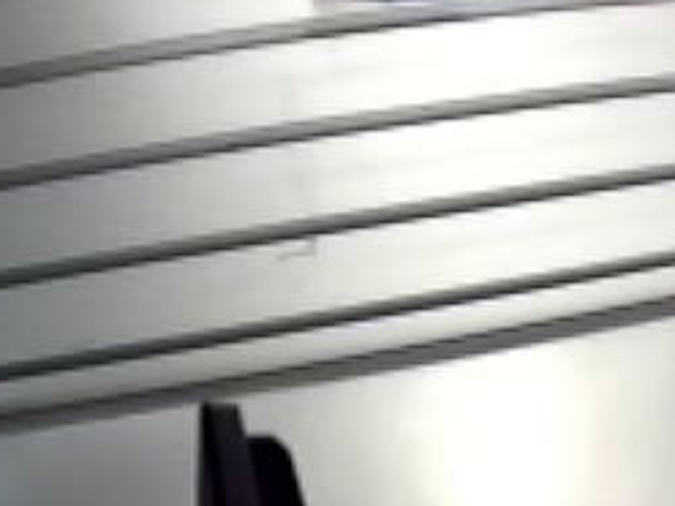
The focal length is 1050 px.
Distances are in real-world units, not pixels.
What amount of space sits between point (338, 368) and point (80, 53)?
21.2cm

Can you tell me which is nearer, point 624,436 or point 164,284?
point 164,284

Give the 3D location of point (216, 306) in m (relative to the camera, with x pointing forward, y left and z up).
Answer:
(0.533, 0.062, -0.027)

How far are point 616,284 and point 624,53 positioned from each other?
0.426ft

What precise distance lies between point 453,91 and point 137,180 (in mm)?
167

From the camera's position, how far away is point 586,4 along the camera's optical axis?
0.54 meters

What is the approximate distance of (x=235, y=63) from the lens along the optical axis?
504mm

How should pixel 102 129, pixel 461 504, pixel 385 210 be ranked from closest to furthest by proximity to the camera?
pixel 102 129 → pixel 385 210 → pixel 461 504

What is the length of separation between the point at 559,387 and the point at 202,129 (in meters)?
0.25

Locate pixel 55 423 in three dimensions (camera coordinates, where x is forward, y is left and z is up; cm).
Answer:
(51.9, 14.4, -8.8)

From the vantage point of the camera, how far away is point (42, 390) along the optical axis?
524 mm

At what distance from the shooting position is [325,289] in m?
0.54

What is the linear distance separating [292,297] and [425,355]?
0.08m

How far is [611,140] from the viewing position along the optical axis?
56.0 centimetres

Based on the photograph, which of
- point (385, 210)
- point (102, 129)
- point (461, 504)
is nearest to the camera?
point (102, 129)

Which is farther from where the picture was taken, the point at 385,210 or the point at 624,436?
the point at 624,436

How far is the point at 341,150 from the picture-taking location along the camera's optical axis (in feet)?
1.73

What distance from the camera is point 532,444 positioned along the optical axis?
1.937ft

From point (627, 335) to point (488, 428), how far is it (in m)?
0.10

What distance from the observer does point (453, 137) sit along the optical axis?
539 millimetres

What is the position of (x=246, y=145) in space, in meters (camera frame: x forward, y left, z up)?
(0.520, 0.045, 0.054)

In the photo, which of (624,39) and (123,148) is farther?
(624,39)

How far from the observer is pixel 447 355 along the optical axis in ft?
1.86
